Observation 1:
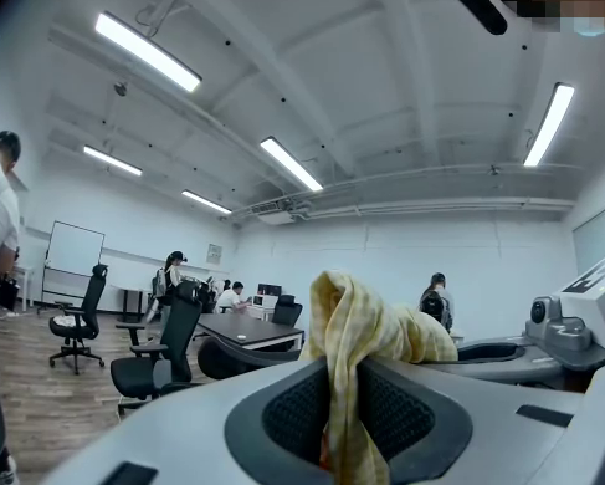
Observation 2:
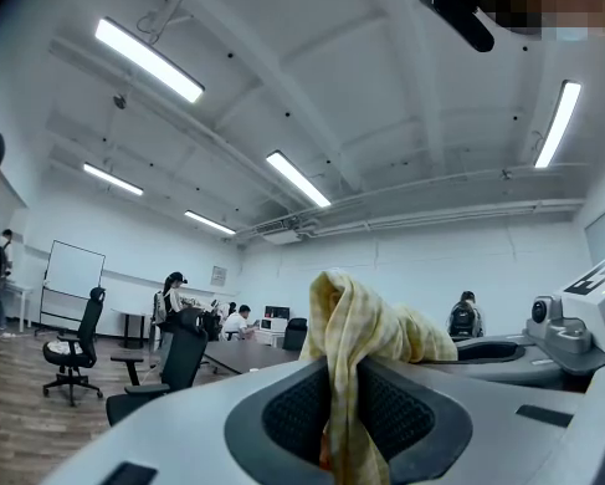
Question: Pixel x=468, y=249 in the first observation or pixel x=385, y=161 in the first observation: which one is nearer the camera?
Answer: pixel x=468, y=249 in the first observation

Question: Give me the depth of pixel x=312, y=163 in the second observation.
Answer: 3.56 m

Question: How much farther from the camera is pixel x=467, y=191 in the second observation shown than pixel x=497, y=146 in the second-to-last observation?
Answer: 0.82 m

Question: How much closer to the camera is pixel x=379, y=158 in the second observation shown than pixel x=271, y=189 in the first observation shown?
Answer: 1.86 m

